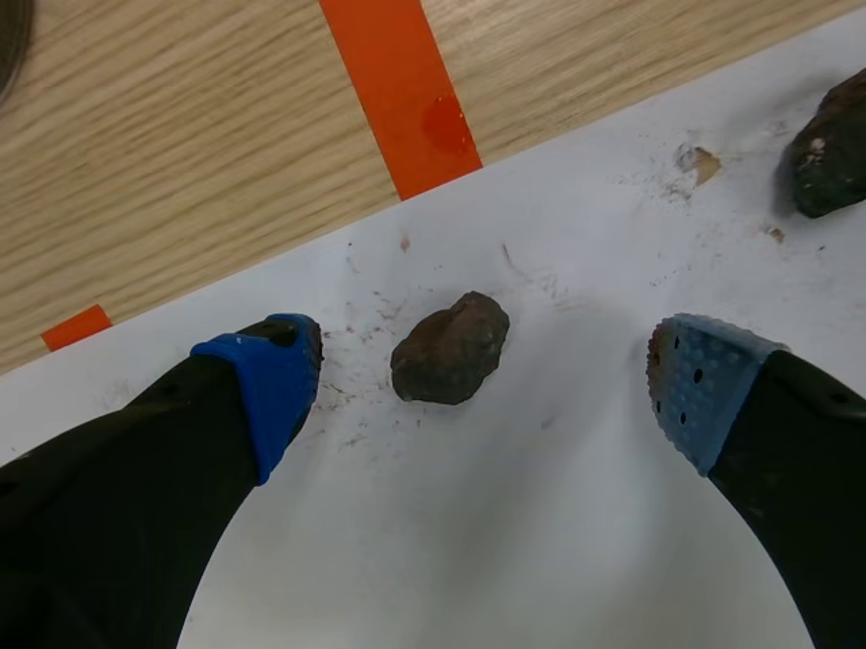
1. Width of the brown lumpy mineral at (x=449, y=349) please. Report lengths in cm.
1.9
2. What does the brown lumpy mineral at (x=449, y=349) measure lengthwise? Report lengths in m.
0.030
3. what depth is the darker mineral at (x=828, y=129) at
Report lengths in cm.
10.1
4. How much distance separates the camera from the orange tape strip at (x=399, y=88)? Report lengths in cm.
11.7
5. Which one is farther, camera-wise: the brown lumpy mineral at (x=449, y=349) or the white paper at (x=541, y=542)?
white paper
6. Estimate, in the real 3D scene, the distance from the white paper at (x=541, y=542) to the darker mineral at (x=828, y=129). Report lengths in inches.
4.5
